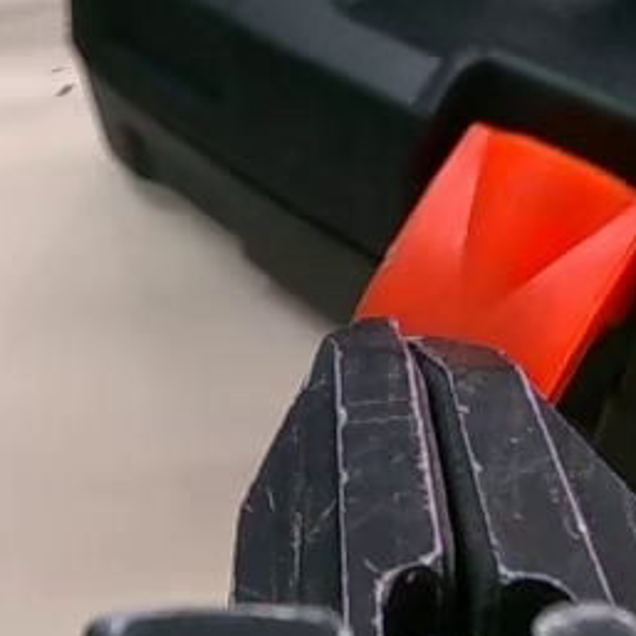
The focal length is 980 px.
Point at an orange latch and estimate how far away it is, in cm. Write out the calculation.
Location: (523, 246)
Edges: (415, 206), (622, 323)
Size in the image = sqrt((622 - 415)^2 + (323 - 206)^2) = 238 px
Real size ≈ 2.8 cm
Depth = focal length * real size / size in the image = 980 * 2.8 / 238 = 11.5 cm
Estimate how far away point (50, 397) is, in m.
0.176
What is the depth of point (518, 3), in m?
0.141
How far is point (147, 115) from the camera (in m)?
0.183
